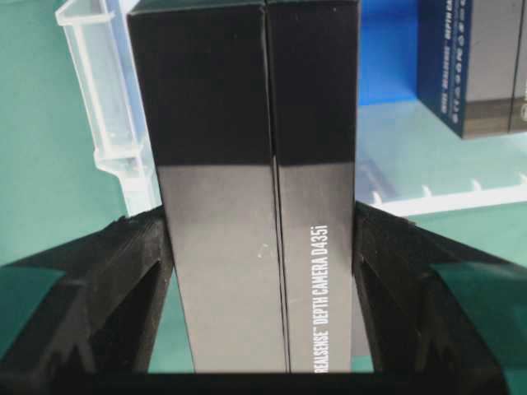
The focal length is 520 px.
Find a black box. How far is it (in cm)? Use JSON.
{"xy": [200, 49], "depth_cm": 12.4}
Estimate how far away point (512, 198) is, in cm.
32.0
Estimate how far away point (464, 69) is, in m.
0.33
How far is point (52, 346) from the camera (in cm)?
9.1
